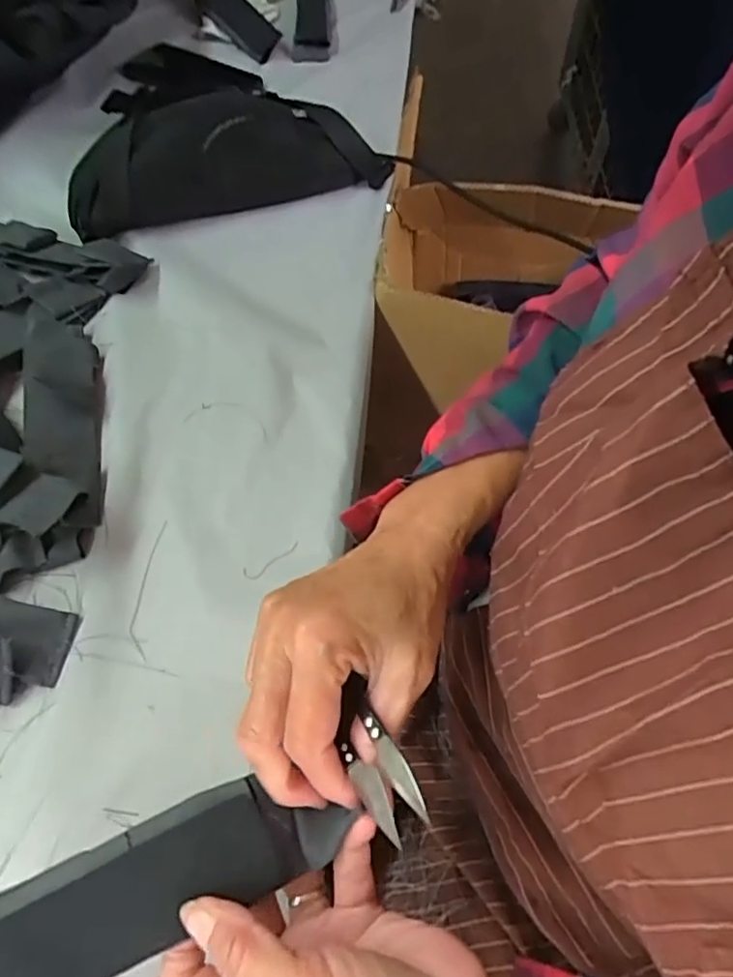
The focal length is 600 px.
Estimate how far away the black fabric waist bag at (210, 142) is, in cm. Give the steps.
Opposite edges: (67, 213), (388, 156)
Real span ≈ 31.3 cm
Span in pixels = √((388 − 67)² + (213 − 156)²) = 326 px
Depth = focal length × real span / span in pixels = 600 × 31.3 / 326 = 57.6 cm
